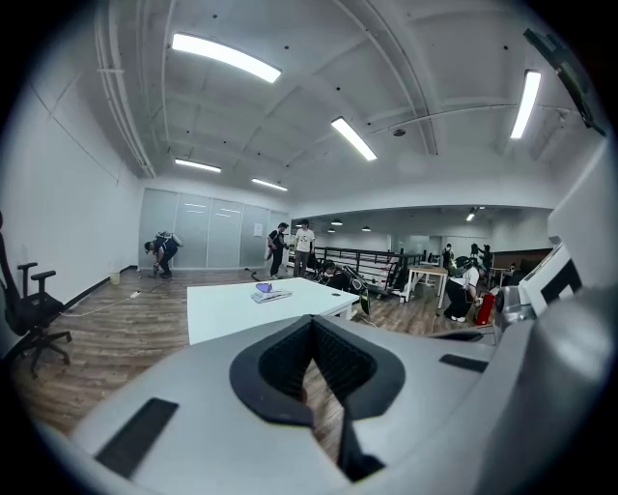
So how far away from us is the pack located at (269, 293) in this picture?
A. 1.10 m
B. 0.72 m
B
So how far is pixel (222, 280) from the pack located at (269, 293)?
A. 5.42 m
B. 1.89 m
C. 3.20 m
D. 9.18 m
C
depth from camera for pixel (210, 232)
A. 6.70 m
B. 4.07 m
B
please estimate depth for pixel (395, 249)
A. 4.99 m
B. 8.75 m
A
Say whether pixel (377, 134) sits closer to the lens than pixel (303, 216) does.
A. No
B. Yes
B
